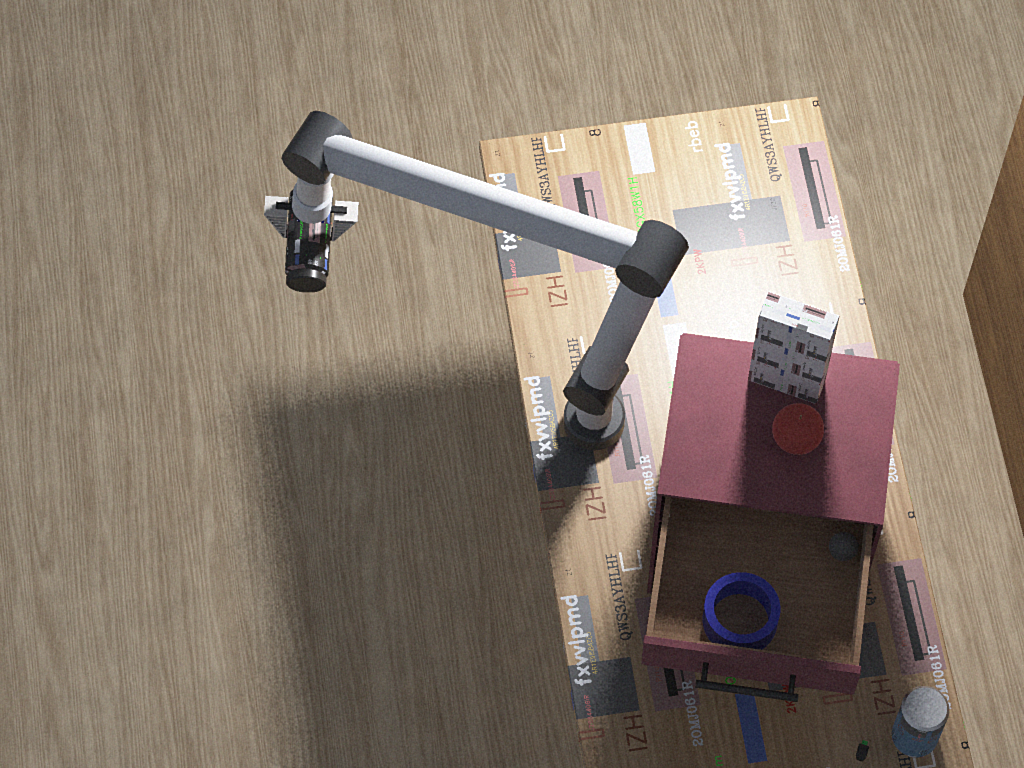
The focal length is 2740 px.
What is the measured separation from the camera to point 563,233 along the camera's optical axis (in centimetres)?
358.2

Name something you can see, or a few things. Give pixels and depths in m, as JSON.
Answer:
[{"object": "jar", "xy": [307, 253], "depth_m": 4.005}]

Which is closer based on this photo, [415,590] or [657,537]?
[657,537]

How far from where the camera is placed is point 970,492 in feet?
16.095

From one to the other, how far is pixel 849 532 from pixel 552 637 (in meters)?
1.166

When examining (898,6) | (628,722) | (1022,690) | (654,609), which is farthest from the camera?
(898,6)

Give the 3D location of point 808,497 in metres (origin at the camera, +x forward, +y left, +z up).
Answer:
(3.646, -0.395, -0.151)

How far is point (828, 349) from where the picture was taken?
356.1cm

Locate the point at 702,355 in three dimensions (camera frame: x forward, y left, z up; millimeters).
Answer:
(3739, -260, 39)

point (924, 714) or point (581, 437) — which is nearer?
point (924, 714)

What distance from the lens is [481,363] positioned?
5.024m

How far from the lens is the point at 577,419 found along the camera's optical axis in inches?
159.70

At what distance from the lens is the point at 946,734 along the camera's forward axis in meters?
3.876

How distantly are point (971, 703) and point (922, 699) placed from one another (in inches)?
39.16

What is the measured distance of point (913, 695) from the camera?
3.773 m

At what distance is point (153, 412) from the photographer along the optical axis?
4984 millimetres

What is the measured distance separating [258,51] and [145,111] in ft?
0.826

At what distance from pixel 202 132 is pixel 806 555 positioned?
6.454 feet
